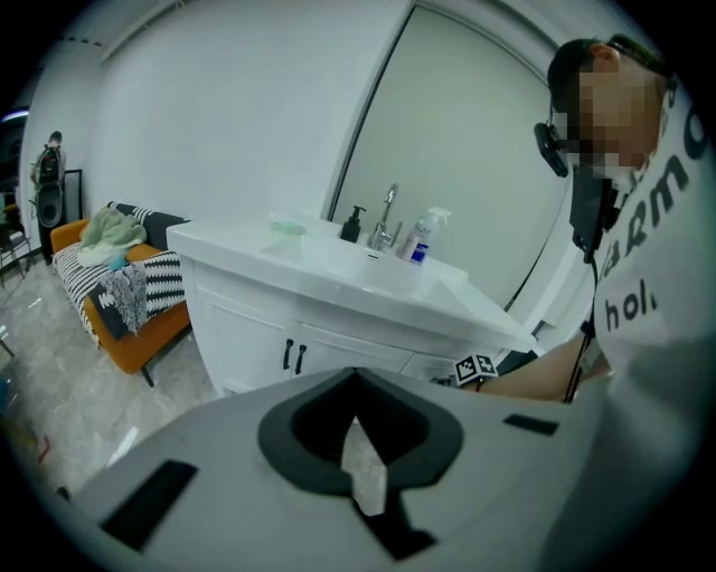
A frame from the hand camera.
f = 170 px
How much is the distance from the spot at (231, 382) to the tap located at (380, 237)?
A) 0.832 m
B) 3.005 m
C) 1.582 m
A
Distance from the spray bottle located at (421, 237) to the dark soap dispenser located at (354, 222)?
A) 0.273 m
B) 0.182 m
A
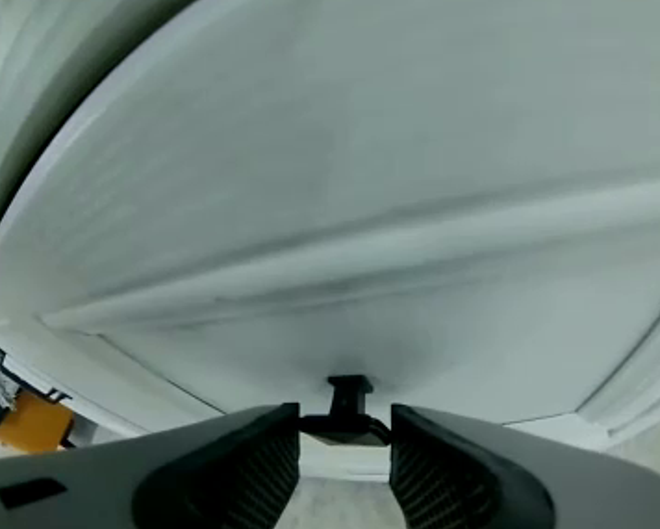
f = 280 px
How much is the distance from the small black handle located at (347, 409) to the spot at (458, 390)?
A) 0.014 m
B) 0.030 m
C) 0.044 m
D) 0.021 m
C
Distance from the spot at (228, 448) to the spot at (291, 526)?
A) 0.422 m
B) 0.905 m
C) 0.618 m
C
